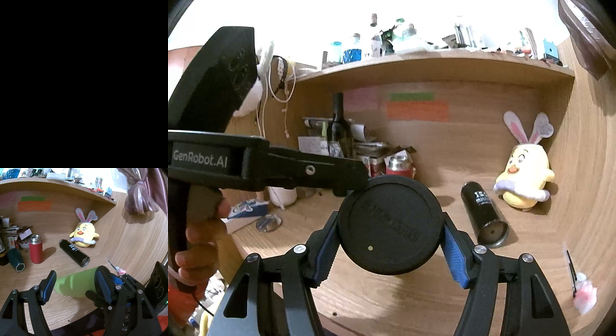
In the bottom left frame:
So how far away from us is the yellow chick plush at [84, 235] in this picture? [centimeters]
51.2 cm

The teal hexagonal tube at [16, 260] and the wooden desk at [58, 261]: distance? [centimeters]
21.2 cm

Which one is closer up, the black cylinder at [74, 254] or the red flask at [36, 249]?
the red flask

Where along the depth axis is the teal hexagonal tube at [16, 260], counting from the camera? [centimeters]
22.8 cm

